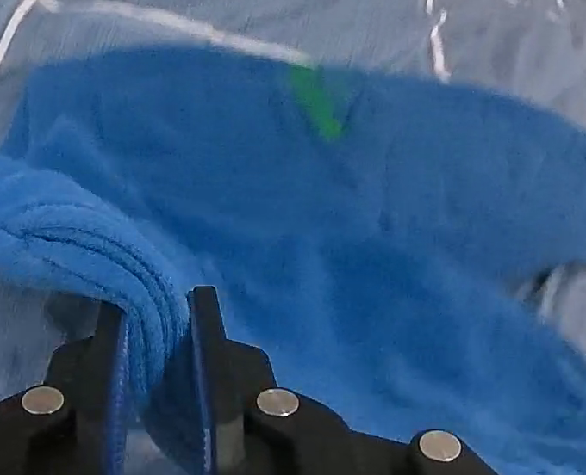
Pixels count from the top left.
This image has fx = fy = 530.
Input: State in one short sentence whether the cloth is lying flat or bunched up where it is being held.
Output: It is bunched up into folds between the gripper's fingers.
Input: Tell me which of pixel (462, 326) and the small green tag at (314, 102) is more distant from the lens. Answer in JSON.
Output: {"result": "small green tag at (314, 102)"}
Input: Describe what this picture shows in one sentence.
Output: A black gripper pinches part of a blue cloth with a green mark near its edge, over a greyish surface with white lines.
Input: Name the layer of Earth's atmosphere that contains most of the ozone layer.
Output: The stratosphere
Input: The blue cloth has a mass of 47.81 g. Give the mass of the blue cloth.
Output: 47.81 g
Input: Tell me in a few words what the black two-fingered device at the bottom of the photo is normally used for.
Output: Gripping and picking up objects
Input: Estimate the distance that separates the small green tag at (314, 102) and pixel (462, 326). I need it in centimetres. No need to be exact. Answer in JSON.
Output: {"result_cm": 17}
